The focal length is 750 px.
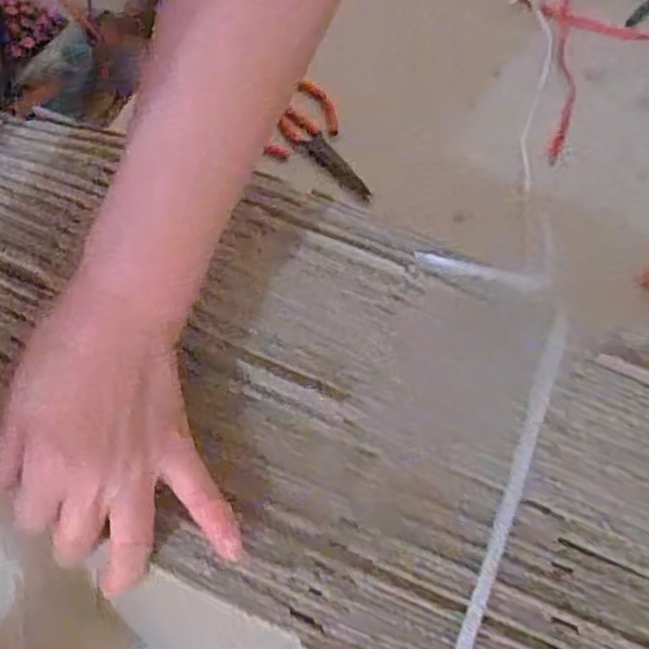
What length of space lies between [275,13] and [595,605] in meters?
0.294

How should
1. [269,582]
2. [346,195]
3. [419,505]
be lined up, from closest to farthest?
[269,582]
[419,505]
[346,195]

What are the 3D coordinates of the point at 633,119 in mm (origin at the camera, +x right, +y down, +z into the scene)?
(262, -185, 736)

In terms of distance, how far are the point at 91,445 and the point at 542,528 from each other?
21.4cm

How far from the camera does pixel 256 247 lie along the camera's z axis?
442 millimetres

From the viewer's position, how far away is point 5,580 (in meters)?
0.438

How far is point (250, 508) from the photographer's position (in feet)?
1.201

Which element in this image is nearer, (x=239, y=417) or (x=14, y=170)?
(x=239, y=417)

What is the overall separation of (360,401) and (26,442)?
174mm

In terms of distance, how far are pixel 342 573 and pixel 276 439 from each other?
0.068 meters

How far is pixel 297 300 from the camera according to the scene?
0.437m

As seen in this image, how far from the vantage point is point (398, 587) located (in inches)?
14.39

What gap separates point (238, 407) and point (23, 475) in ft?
0.379

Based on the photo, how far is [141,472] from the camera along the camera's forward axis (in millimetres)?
329

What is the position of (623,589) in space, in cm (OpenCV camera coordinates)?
(12.5, 11.6, 38.4)

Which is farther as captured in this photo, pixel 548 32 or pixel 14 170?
pixel 548 32

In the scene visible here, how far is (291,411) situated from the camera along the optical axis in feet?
1.299

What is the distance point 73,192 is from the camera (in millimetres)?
441

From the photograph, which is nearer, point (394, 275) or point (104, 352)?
point (104, 352)

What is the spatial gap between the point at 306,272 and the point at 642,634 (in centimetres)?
22.9

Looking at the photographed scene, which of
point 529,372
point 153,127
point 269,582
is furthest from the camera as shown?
point 529,372

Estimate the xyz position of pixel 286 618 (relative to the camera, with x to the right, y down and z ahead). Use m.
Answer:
(-0.021, 0.130, 0.347)

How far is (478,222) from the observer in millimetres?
641
